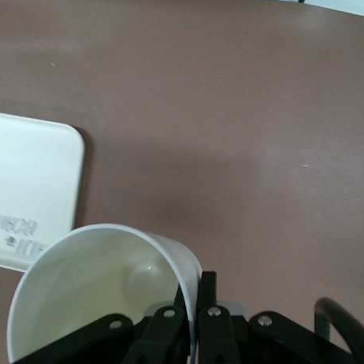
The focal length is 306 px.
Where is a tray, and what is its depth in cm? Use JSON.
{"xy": [17, 199], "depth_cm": 44.2}
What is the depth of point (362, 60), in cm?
38.5
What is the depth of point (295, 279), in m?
0.402
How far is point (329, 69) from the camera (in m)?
0.390
